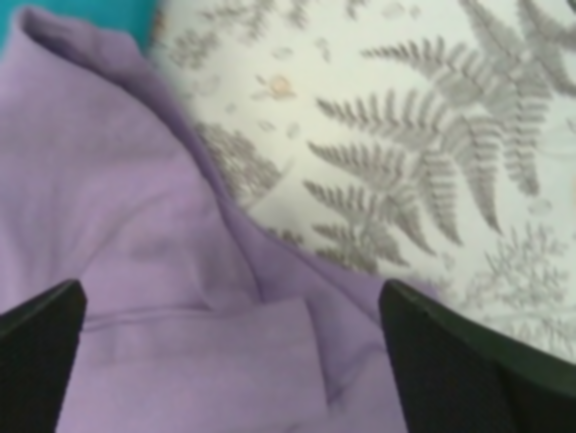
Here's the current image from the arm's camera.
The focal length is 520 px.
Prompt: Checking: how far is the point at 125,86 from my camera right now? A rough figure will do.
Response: around 22 cm

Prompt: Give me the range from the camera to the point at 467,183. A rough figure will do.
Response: around 24 cm

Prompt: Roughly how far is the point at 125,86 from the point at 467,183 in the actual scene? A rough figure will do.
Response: around 16 cm

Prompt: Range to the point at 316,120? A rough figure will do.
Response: around 24 cm

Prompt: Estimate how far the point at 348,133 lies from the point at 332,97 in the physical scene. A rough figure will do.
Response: around 2 cm

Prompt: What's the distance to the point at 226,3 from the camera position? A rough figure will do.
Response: around 23 cm

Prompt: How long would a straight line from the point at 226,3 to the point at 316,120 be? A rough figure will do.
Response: around 7 cm

